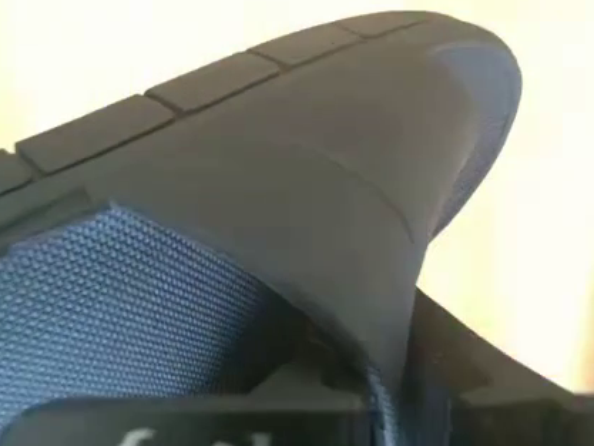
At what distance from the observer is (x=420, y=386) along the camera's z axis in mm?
69

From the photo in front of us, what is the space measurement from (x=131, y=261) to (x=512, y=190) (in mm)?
270

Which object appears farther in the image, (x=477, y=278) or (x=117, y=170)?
(x=477, y=278)

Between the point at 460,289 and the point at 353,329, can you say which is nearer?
the point at 353,329

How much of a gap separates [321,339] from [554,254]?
0.921 ft

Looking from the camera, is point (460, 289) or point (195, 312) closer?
point (195, 312)

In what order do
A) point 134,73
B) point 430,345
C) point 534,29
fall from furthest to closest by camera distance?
1. point 534,29
2. point 134,73
3. point 430,345

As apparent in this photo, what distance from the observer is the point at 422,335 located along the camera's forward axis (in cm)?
7.4

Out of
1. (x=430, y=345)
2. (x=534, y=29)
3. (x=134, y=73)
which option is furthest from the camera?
(x=534, y=29)

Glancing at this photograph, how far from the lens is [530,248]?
0.956 ft

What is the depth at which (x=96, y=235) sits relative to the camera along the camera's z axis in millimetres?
65

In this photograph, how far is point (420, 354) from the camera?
0.069m

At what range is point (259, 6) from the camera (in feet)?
0.807

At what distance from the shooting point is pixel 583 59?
0.279 metres

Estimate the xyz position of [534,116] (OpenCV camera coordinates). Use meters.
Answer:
(0.150, -0.067, 0.279)

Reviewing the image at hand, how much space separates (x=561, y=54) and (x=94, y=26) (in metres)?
0.268

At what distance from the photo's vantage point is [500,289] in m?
0.292

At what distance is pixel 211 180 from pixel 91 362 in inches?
1.31

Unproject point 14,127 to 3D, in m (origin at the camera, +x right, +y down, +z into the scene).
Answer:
(-0.137, -0.047, 0.237)

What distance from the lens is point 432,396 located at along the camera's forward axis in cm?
6.4

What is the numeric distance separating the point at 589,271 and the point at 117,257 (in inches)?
12.88

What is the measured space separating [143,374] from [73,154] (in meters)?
0.038

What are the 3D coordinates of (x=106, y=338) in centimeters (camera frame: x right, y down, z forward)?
(-2.8, 1.7, 7.1)
